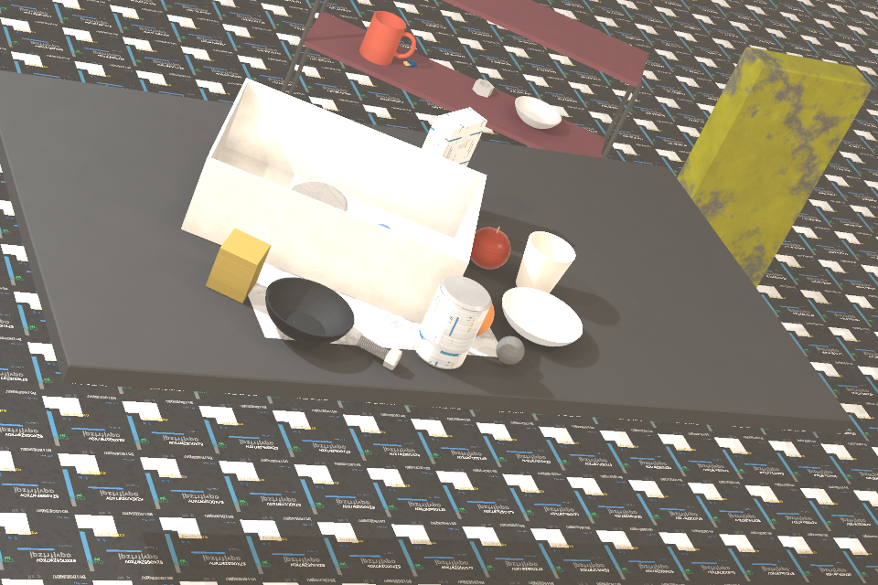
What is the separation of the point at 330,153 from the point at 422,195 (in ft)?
0.495

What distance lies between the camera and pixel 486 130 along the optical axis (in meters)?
5.016

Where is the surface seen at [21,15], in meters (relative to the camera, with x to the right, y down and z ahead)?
(-1.018, -0.677, 4.578)

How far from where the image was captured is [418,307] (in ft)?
8.519

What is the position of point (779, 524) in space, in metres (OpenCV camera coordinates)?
(0.732, 0.498, 4.035)

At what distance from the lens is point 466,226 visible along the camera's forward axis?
8.925ft

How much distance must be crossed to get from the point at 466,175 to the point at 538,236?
140 mm

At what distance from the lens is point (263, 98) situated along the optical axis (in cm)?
274.4

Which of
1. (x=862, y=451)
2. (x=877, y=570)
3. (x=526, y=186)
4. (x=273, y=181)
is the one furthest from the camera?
(x=862, y=451)

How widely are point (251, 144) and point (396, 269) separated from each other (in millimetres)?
362

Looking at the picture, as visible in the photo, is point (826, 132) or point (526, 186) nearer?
point (526, 186)

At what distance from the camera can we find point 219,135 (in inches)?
101.35

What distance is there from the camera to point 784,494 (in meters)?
4.134

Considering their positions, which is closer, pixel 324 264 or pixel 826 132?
pixel 324 264

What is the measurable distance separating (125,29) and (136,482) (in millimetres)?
1691

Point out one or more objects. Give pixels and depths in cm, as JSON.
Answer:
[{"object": "ball", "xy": [509, 350], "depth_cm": 258.4}, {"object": "block", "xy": [238, 265], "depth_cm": 246.1}]

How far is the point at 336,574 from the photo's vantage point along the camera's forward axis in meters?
3.376

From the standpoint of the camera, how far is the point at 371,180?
279.4cm
